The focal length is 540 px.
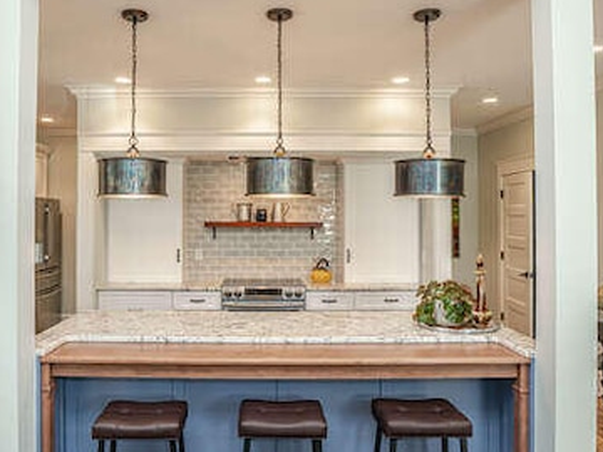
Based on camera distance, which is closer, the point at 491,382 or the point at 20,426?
the point at 20,426

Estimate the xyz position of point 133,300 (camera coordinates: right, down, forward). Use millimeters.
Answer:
(-1530, 676, 4708)

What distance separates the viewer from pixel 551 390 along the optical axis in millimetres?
2437

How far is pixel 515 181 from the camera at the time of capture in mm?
6054

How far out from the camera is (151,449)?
275cm

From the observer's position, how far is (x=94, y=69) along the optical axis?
392cm

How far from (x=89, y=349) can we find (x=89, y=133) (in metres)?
2.41

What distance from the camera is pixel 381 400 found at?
8.63ft

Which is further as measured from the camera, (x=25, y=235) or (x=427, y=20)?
(x=427, y=20)

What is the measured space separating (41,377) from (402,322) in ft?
6.55

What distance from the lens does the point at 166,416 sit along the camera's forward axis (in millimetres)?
2347

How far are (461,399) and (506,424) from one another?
0.25 m

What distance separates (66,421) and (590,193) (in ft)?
9.05

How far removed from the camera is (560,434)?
7.92ft

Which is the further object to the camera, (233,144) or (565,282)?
(233,144)

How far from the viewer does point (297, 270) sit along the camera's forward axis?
18.5ft

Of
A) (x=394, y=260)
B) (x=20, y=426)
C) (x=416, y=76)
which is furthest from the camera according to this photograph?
(x=394, y=260)

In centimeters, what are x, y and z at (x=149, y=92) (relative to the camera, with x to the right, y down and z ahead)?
(-129, -112, 445)

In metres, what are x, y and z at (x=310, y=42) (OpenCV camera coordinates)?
(0.05, -1.17, 3.48)

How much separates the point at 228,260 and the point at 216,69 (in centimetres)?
223

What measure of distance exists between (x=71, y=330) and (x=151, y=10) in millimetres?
1799

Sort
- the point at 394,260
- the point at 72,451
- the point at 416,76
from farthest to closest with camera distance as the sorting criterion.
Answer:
the point at 394,260
the point at 416,76
the point at 72,451

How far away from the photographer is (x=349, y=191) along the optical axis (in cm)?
530
